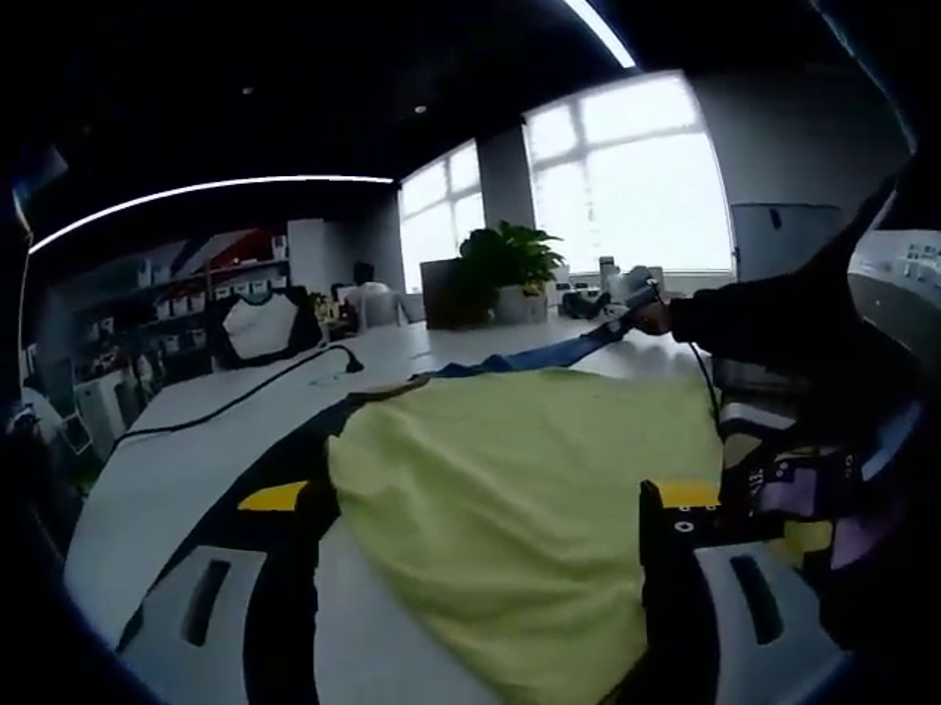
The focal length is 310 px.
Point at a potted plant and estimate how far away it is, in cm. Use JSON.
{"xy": [507, 263], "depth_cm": 102.5}
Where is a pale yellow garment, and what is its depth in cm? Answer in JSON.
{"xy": [488, 488], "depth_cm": 19.8}
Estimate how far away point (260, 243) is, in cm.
393.5
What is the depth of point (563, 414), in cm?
30.9
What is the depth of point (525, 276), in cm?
106.0
